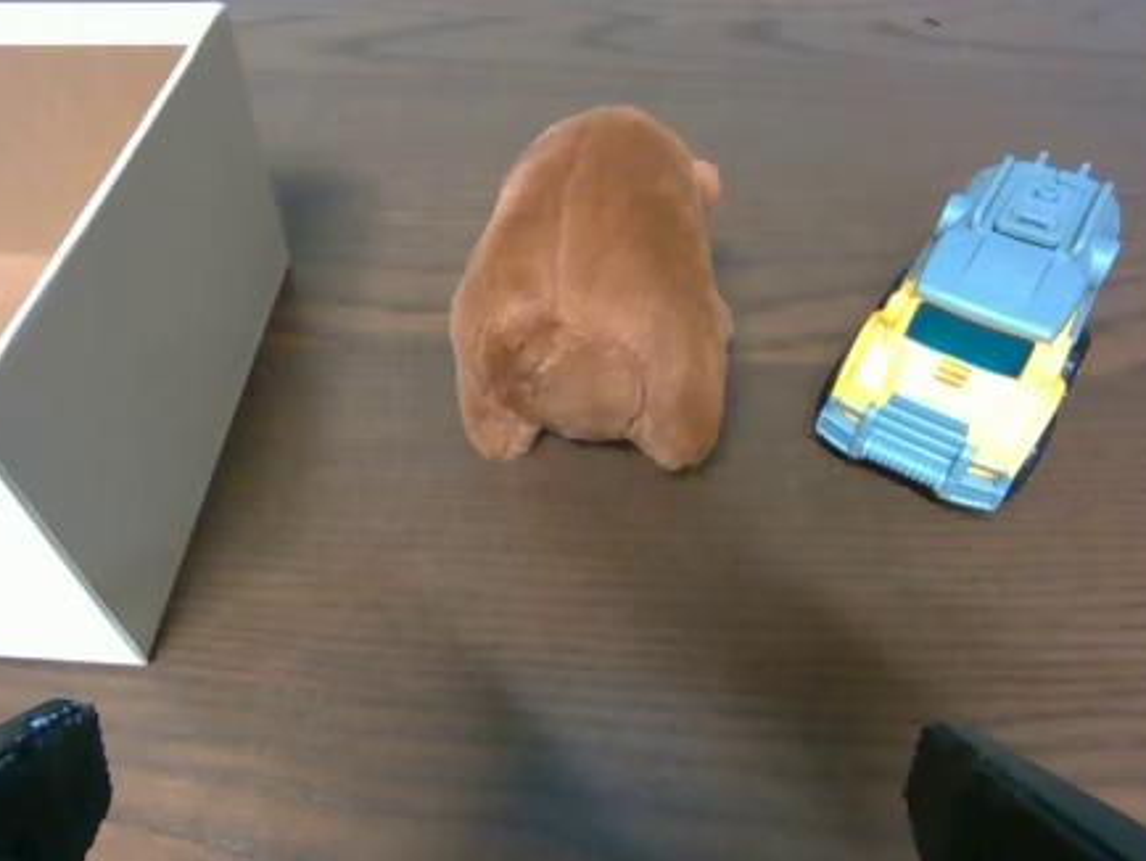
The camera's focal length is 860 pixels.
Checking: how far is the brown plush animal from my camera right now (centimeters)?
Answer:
23.2 centimetres
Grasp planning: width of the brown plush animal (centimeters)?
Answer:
7.4 centimetres
